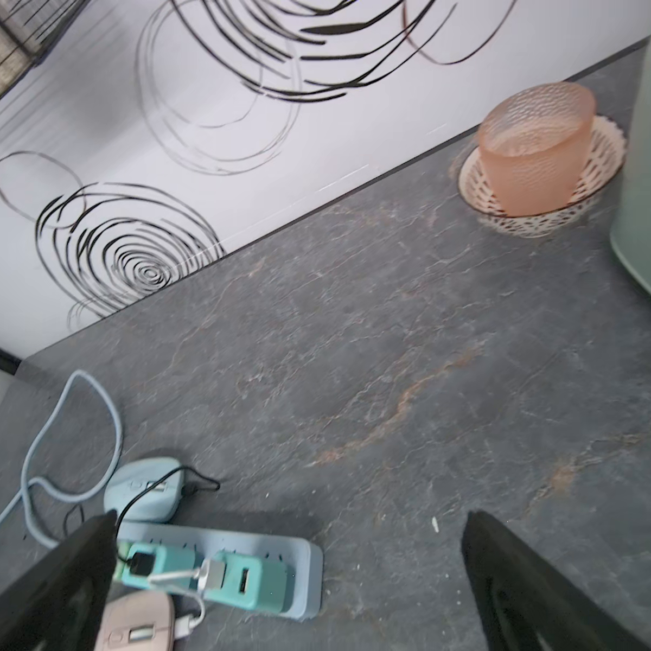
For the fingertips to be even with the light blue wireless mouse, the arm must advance 18.0 centimetres.
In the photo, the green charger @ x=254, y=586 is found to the left of the gripper.
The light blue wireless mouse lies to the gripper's left.
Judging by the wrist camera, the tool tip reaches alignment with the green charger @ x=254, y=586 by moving down.
